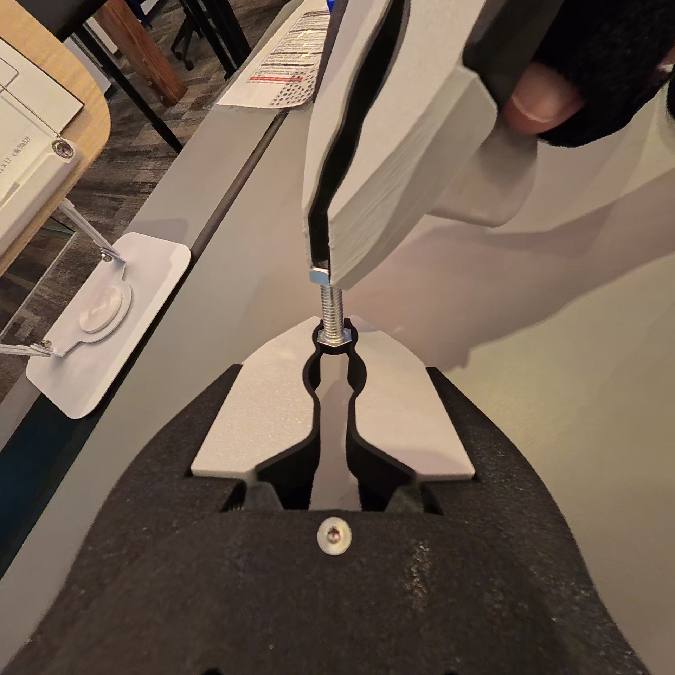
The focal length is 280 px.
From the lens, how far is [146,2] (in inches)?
120.67

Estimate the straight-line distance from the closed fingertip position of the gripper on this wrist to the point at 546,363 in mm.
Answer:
145

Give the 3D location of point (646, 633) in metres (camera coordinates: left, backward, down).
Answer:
(-0.143, -0.131, 0.137)

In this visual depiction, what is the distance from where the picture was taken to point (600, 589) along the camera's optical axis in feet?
0.462

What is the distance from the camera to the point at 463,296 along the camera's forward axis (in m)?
0.220

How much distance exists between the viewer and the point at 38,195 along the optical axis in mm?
206

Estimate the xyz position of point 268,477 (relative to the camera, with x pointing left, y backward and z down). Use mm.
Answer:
(16, -65, 32)

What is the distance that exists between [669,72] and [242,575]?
0.138 meters

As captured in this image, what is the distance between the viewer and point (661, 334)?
0.563 ft

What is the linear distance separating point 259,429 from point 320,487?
0.151 m

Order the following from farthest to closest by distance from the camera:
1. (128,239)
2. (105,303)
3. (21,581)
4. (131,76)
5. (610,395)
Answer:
(131,76), (128,239), (105,303), (21,581), (610,395)

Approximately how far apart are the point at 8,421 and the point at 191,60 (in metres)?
3.568

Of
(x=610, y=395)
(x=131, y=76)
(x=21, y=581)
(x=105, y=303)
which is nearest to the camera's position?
(x=610, y=395)

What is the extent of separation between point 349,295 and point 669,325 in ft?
0.685

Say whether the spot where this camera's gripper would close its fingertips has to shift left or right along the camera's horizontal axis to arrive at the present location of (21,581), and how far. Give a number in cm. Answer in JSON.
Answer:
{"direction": "left", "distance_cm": 27.6}

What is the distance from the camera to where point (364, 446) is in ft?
0.227

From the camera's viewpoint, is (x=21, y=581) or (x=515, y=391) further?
(x=21, y=581)

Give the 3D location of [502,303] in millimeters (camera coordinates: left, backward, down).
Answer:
(-121, -208, -25)

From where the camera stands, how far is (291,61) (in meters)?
0.447

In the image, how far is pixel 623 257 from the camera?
0.194 meters

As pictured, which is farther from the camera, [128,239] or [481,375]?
[128,239]

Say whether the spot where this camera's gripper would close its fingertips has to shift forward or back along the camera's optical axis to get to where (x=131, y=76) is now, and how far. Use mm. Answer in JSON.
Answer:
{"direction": "forward", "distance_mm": 2822}

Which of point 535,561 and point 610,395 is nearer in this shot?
point 535,561

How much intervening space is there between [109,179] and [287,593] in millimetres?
3087

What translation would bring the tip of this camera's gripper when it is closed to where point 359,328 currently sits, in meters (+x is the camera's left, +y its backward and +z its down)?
(-0.010, 0.028, 0.004)

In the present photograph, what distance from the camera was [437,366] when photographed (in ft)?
0.678

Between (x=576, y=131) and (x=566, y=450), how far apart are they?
0.548 ft
